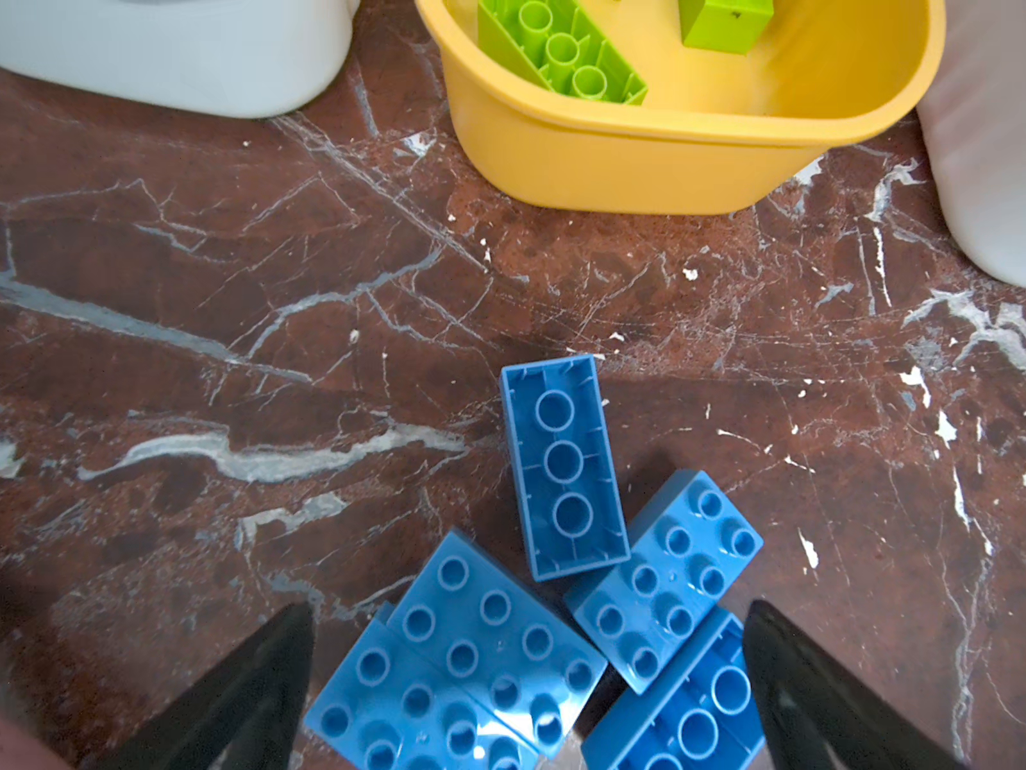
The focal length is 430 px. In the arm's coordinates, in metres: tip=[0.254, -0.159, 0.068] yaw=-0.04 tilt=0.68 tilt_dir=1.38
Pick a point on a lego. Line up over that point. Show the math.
Lego: pixel (467, 618)
Where the gripper would land: (506, 585)
Error right in the picture ≈ -0.012 m
Error up in the picture ≈ -0.008 m
Picture right, in the arm's axes = (cos(yaw), sin(yaw)) = (cos(-0.04), sin(-0.04)) = (0.999, -0.040)
Picture up, in the arm's axes = (-sin(yaw), cos(yaw)) = (0.040, 0.999)
Move = error right * picture right + error up * picture up = -0.012 * (0.999, -0.040) + (-0.008) * (0.040, 0.999) = (-0.012, -0.008) m
New position = tip + move = (0.254, -0.159) + (-0.012, -0.008) = (0.242, -0.167) m
Distance to move = sqrt((-0.012)^2 + (-0.008)^2) = 0.014 m
Lined up before the move (within 0.02 m)? 0.014 < 0.02, so yes
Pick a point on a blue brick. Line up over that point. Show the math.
Blue brick: pixel (574, 527)
Where the gripper would land: (506, 585)
Error right in the picture ≈ 0.022 m
Error up in the picture ≈ 0.016 m
Picture right, in the arm's axes = (cos(yaw), sin(yaw)) = (cos(-0.04), sin(-0.04)) = (0.999, -0.040)
Picture up, in the arm's axes = (-sin(yaw), cos(yaw)) = (0.040, 0.999)
Move = error right * picture right + error up * picture up = 0.022 * (0.999, -0.040) + 0.016 * (0.040, 0.999) = (0.023, 0.015) m
New position = tip + move = (0.254, -0.159) + (0.023, 0.015) = (0.277, -0.144) m
Distance to move = sqrt(0.023^2 + 0.015^2) = 0.027 m
Lined up before the move (within 0.02 m)? 0.027 >= 0.02, so no
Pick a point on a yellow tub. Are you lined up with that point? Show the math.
Yellow tub: pixel (736, 119)
Where the gripper would land: (506, 585)
Error right in the picture ≈ 0.058 m
Error up in the picture ≈ 0.119 m
Picture right, in the arm's axes = (cos(yaw), sin(yaw)) = (cos(-0.04), sin(-0.04)) = (0.999, -0.040)
Picture up, in the arm's axes = (-sin(yaw), cos(yaw)) = (0.040, 0.999)
Move = error right * picture right + error up * picture up = 0.058 * (0.999, -0.040) + 0.119 * (0.040, 0.999) = (0.063, 0.117) m
New position = tip + move = (0.254, -0.159) + (0.063, 0.117) = (0.317, -0.042) m
Distance to move = sqrt(0.063^2 + 0.117^2) = 0.133 m
Lined up (within 0.02 m)? 0.133 >= 0.02, so no
